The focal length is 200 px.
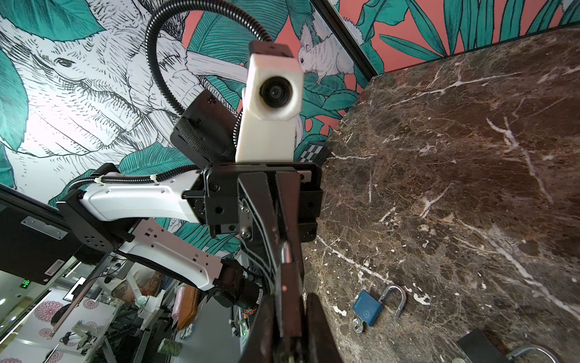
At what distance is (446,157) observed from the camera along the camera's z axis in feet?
1.181

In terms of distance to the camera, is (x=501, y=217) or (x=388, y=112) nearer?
(x=501, y=217)

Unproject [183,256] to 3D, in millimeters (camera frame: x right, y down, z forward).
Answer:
(-215, 131, 421)

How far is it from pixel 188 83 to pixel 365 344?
75.2 centimetres

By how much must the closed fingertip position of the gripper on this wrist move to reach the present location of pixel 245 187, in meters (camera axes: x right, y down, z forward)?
(-0.028, -0.051, 0.046)

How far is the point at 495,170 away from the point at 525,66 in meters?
0.199

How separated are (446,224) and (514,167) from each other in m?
0.110

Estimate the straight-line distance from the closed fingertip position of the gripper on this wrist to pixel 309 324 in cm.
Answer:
2.8

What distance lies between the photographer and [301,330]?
0.068 meters

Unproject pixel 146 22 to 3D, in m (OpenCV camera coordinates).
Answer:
(-0.391, -0.431, 0.562)

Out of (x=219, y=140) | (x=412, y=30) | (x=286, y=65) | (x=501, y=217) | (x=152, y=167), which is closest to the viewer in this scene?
(x=286, y=65)

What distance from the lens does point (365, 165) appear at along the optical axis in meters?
0.515

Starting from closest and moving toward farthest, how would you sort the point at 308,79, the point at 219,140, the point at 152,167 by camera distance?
the point at 219,140
the point at 152,167
the point at 308,79

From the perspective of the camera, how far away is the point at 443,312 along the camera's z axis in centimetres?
25.2

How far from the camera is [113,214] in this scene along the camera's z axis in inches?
12.28

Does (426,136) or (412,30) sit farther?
(412,30)

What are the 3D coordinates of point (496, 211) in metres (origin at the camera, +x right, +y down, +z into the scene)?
(0.275, 0.028, 0.267)

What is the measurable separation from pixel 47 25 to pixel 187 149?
65.7cm

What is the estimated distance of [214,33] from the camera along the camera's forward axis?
0.618 metres

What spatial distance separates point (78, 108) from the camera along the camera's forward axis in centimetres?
57.3

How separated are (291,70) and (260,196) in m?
0.076

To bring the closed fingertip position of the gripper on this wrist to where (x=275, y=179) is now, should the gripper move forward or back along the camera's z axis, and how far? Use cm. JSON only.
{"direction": "forward", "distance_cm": 5.7}

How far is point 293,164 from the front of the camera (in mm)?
180

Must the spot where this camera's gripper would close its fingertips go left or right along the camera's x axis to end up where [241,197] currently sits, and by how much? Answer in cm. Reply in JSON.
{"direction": "left", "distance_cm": 3.3}

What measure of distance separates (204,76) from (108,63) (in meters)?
0.245

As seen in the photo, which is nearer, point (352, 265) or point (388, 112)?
point (352, 265)

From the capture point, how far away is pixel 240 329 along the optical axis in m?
0.534
